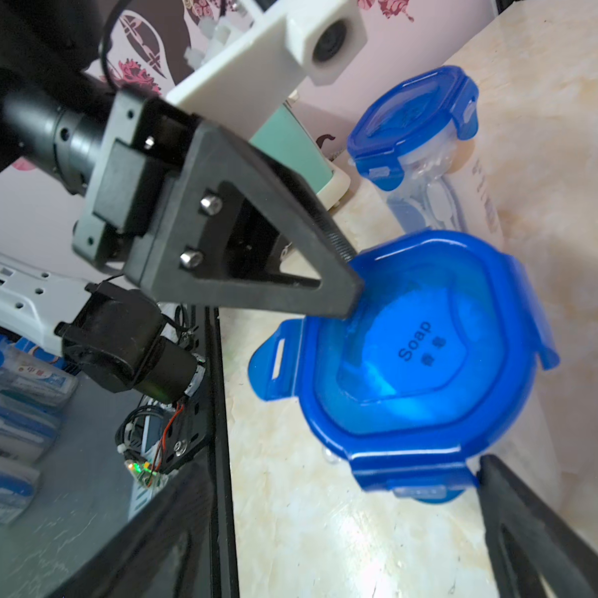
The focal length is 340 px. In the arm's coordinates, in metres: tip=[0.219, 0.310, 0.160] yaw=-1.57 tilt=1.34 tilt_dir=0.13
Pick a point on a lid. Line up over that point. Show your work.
Lid: pixel (435, 100)
Spot straight below the gripper: (353, 485)
Gap right in the image ≈ 0.071 m
Gap up in the image ≈ 0.190 m
Image right, in the arm's axes = (cos(yaw), sin(yaw)) = (cos(-1.57), sin(-1.57)) = (0.001, -1.000)
Image up, in the arm's axes = (-sin(yaw), cos(yaw)) = (1.000, 0.001)
Move = gap right * image right + gap up * image up = 0.071 * (0.001, -1.000) + 0.190 * (1.000, 0.001) = (0.190, -0.071) m
Goal = tip + move = (0.219, 0.310) + (0.190, -0.071) = (0.409, 0.239) m
Distance to move = sqrt(0.190^2 + (-0.071)^2) = 0.203 m
Lined up to begin with (within 0.02 m)? 0.203 >= 0.02, so no
